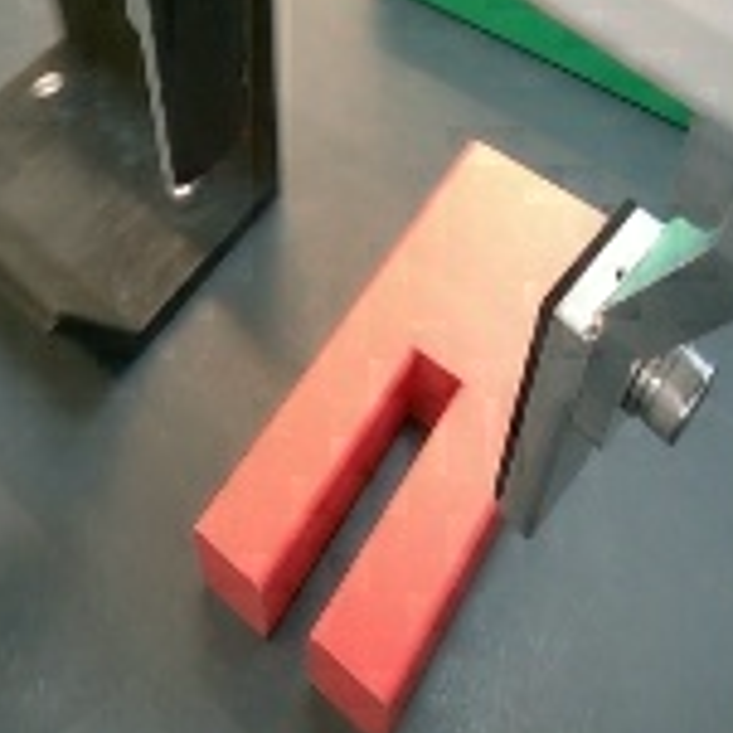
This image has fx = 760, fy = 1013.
> closer one? the surface at column 133, row 191 / the surface at column 7, row 652
The closer one is the surface at column 7, row 652.
> 30 inches — is the surface at column 36, row 201 closer than that to the camera? (Y/N)
Y
> Can you tell if the surface at column 347, row 60 is closer to the camera than the surface at column 526, row 580? (Y/N)
N
